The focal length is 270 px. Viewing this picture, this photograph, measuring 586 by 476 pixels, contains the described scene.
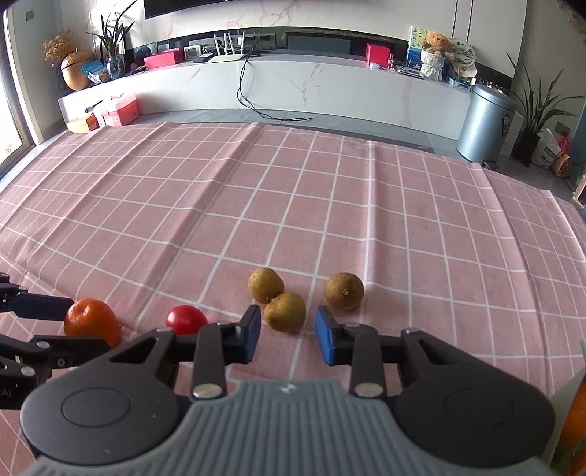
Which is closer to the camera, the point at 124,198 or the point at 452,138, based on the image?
the point at 124,198

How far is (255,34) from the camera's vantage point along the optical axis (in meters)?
1.315

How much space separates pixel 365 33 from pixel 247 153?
155.6 cm

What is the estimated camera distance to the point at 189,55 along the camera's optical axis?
1445 millimetres

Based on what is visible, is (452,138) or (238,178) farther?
(452,138)

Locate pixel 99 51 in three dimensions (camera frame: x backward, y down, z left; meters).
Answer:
(-1.384, -1.582, 1.533)

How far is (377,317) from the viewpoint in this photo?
18.6 centimetres

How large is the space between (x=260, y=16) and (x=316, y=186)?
164.1cm

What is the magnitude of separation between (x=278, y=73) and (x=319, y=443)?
1.590 meters

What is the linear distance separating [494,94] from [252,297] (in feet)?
4.817

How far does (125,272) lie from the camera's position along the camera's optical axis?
0.695ft

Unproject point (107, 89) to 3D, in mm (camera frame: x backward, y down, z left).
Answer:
(-1431, -1142, 1319)

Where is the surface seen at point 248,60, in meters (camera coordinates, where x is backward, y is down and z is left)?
(-1.261, -1.031, 0.223)

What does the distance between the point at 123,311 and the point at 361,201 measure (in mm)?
243

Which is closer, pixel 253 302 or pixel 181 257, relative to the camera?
pixel 253 302

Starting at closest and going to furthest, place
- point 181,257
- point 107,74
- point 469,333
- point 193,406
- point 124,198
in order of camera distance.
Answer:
point 193,406
point 469,333
point 181,257
point 124,198
point 107,74

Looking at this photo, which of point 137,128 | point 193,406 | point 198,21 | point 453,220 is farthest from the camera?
point 198,21

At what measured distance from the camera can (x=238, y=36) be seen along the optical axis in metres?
1.311

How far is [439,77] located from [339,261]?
5.255 ft

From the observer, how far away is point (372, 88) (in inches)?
49.22

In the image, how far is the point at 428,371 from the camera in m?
0.060

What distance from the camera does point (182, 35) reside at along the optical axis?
53.24 inches

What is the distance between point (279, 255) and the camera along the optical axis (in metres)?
0.226
